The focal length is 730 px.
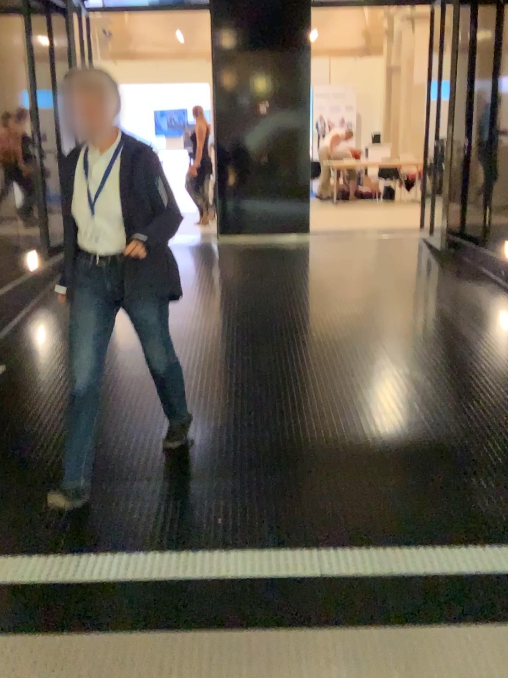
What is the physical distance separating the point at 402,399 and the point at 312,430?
607mm

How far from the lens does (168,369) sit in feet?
10.9

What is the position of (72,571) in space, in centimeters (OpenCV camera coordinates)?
(-64, 82, 258)

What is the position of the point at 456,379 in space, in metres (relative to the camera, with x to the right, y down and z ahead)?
(1.16, 0.23, 4.19)

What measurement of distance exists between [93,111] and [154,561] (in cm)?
172

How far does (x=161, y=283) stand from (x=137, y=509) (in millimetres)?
940

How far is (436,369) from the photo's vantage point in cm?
435

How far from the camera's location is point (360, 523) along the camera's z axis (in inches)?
113

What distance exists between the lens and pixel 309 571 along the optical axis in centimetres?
256

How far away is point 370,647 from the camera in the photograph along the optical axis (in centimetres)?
222

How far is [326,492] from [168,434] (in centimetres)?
84

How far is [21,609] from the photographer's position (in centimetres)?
242

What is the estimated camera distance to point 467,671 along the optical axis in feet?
6.95

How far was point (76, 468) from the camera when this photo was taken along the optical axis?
294cm

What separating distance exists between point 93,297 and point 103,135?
2.16 ft

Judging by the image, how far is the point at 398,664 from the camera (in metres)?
2.14

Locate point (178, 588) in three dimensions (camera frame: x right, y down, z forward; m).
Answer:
(-0.25, 0.85, 2.47)

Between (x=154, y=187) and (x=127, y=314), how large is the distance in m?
0.62
